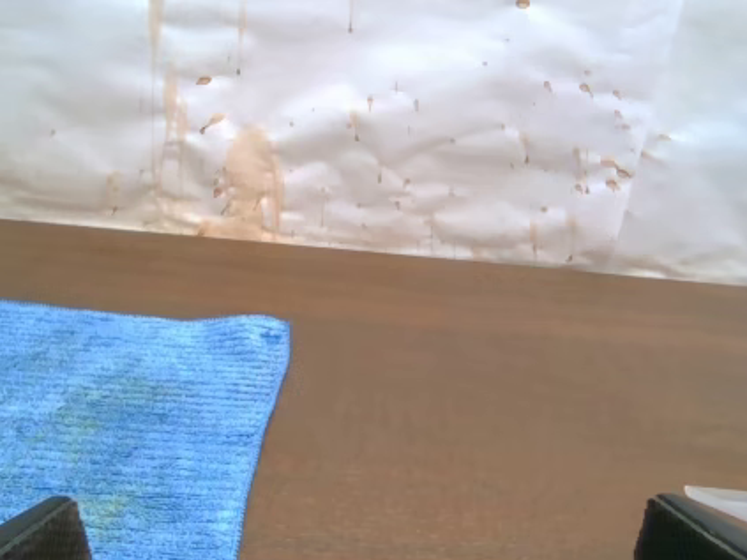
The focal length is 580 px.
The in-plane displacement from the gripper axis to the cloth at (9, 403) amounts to 9.0 in to the left and 5.3 in down.
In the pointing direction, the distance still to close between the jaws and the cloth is 8.4 in.
